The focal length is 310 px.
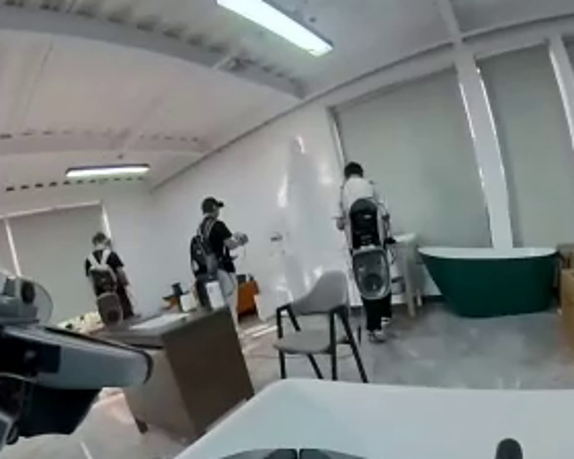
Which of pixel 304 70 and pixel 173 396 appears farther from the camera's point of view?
pixel 304 70

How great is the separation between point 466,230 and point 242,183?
3.307 meters

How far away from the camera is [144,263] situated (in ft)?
20.279

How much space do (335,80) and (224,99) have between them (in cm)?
141.3

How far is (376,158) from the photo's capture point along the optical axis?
12.808 ft

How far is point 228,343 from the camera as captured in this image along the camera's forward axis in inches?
65.64

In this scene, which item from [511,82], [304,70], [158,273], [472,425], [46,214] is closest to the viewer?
[472,425]

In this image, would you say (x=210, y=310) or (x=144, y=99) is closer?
(x=210, y=310)

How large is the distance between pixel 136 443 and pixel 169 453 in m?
0.365

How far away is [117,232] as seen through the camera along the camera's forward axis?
5.893 m

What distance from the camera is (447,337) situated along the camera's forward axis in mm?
2341

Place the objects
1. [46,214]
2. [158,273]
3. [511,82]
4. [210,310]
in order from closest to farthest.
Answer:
1. [210,310]
2. [511,82]
3. [46,214]
4. [158,273]

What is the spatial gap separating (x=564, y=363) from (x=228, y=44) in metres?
3.736

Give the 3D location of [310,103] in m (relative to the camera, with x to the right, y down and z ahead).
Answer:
(0.310, -1.715, 4.214)

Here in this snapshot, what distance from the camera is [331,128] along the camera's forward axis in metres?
4.072

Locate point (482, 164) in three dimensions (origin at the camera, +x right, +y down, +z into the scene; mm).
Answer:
(2094, -774, 3091)

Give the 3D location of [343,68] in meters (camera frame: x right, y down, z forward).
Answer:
(0.663, -1.972, 3.691)

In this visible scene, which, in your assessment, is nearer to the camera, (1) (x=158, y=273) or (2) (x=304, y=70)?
(2) (x=304, y=70)

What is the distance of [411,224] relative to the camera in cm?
367.8

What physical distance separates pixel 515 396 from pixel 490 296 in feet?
7.281

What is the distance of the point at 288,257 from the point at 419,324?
7.329ft

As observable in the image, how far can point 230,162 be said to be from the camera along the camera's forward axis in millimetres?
5137

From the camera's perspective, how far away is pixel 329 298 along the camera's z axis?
6.357 ft
